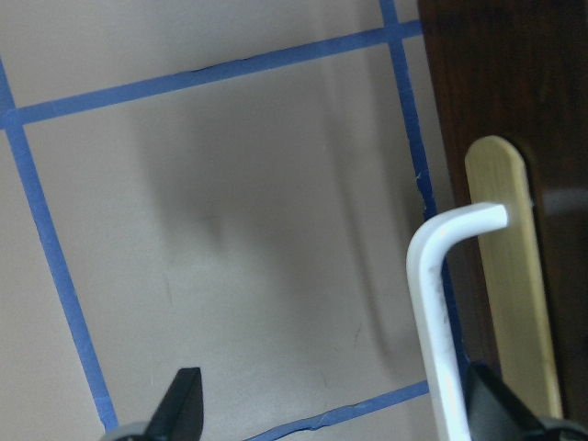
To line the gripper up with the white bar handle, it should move 1.8 inches right and 2.1 inches up.
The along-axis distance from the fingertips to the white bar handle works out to 0.4 inches.
